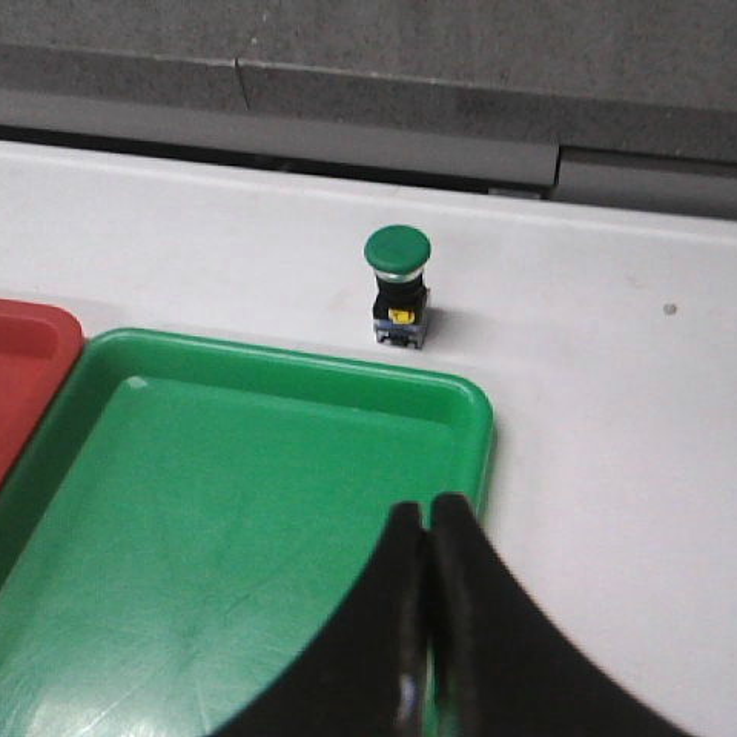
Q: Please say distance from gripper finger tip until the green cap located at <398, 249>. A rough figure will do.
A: 32 cm
